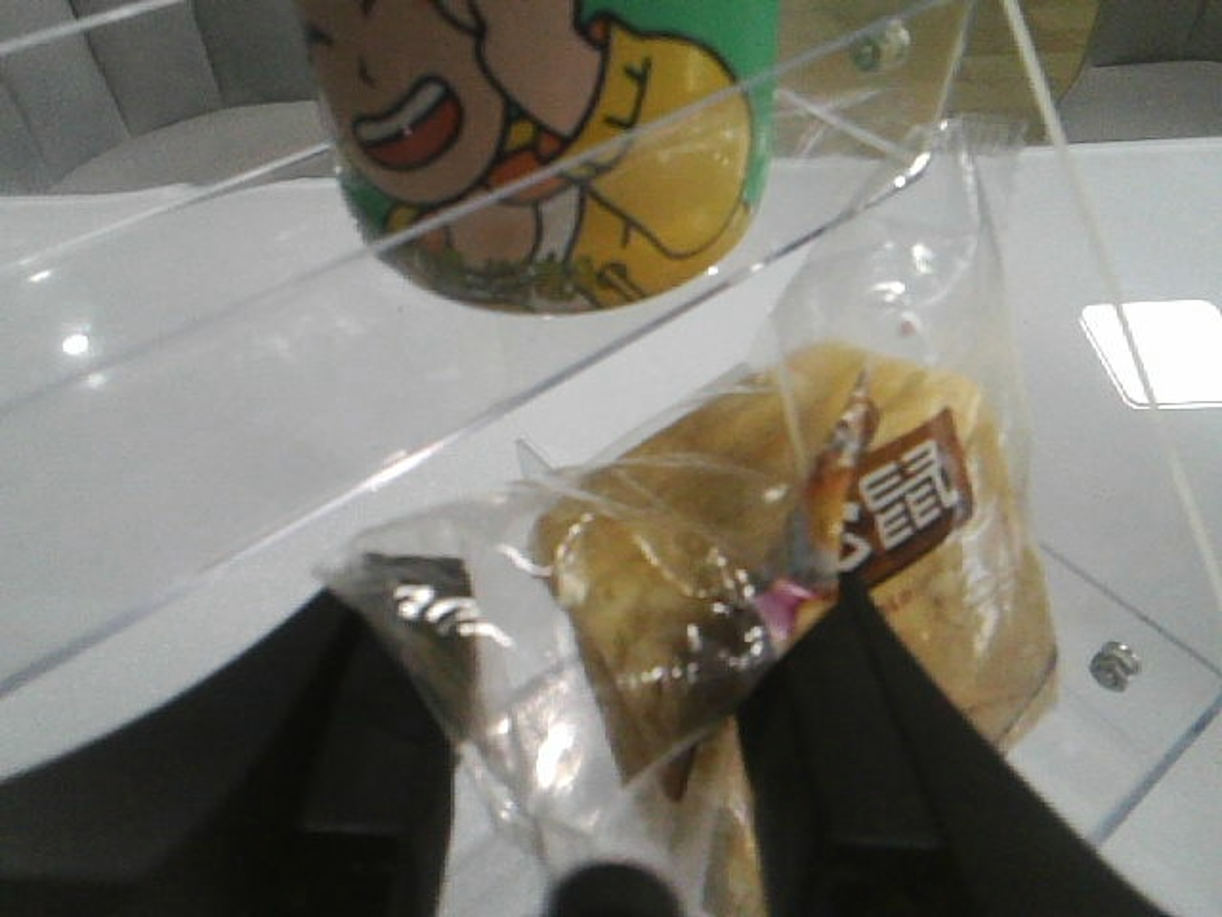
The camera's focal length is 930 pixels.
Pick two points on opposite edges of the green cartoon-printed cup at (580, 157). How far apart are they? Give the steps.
Real size ≈ 5.7 cm
Endpoints: (337, 157), (766, 157)
Size in the image = 766 - 337 = 429 px
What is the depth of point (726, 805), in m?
0.107
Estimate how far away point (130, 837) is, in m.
0.064
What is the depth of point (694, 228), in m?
0.125
